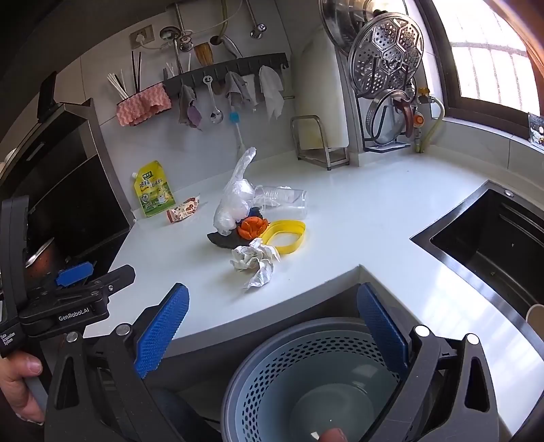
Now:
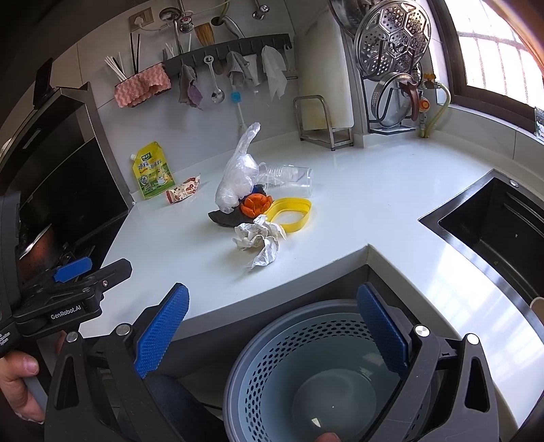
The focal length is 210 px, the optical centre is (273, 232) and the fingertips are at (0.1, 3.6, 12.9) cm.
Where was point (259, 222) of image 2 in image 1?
[254, 245]
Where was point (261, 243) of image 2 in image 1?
[257, 265]
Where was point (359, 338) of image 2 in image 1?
[353, 354]
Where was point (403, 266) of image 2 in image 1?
[394, 286]
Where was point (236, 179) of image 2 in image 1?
[233, 204]
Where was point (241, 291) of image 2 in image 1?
[238, 310]
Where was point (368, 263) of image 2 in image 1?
[360, 282]
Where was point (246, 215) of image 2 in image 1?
[243, 237]
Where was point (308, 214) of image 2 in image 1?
[303, 236]
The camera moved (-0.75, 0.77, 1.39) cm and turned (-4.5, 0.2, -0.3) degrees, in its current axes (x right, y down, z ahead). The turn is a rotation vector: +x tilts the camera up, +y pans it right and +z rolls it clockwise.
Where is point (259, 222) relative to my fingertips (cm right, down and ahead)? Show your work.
Match in image 1: (254, 245)
Lens distortion: small
Corrected for the turn = (254, 245) rotated by (4.5, -0.2, 0.3) degrees = (253, 228)
Disparity in x = 253 - 259 = -6 px, too small to triangulate
Depth ≈ 25.6 cm
Right of the camera = (x - centre x) × depth / focal length = (259 - 273) × 25.6 / 210 = -1.7 cm
Down from the camera = (y - centre y) × depth / focal length = (222 - 232) × 25.6 / 210 = -1.2 cm
From the fingertips = (right, down, depth) - fingertips = (-1.7, -1.2, 25.6) - (0.1, 3.6, 12.9) = (-1.8, -4.8, 12.7) cm
Between the fingers? no
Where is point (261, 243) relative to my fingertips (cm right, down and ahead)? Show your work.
Match in image 1: (257, 265)
Lens distortion: small
Corrected for the turn = (257, 265) rotated by (4.5, -0.2, 0.3) degrees = (256, 248)
Disparity in x = 256 - 261 = -5 px, too small to triangulate
Depth ≈ 27.2 cm
Right of the camera = (x - centre x) × depth / focal length = (261 - 273) × 27.2 / 210 = -1.6 cm
Down from the camera = (y - centre y) × depth / focal length = (243 - 232) × 27.2 / 210 = 1.4 cm
From the fingertips = (right, down, depth) - fingertips = (-1.6, 1.4, 27.2) - (0.1, 3.6, 12.9) = (-1.7, -2.2, 14.3) cm
Between the fingers? no
